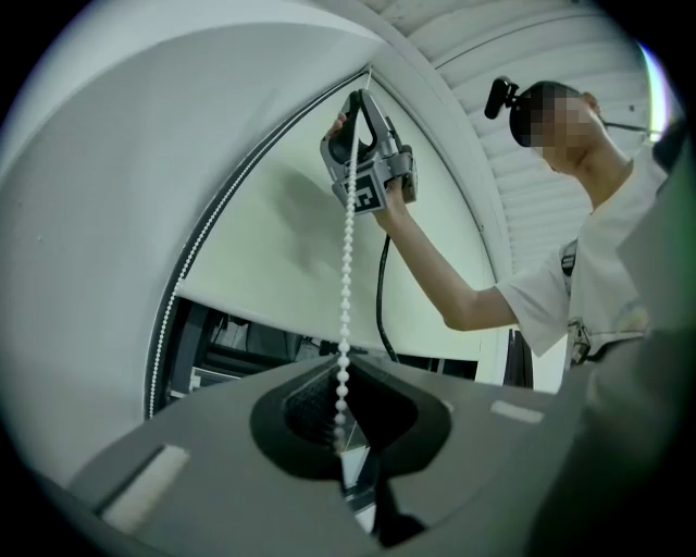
Input: Which is nearer to us in this shot, the spot at (301,153) or the spot at (440,143)?
Output: the spot at (301,153)
Input: Which of the spot at (488,279) or the spot at (423,252) is the shorter distance from the camera?
Output: the spot at (423,252)
Input: Find the distance between the spot at (301,153) and the spot at (402,237). In inches, please.
Output: approx. 9.9 inches
Input: Work out how far the spot at (282,206) is from the spot at (423,252). In inches, please.
Output: approx. 9.6 inches
Input: What's the z-distance of the spot at (470,309) from the camera? In inches, please.
Output: approx. 10.3 inches
Input: Can you estimate how far the spot at (470,309) is from the spot at (488,279)? In inches, please.
Output: approx. 67.4 inches
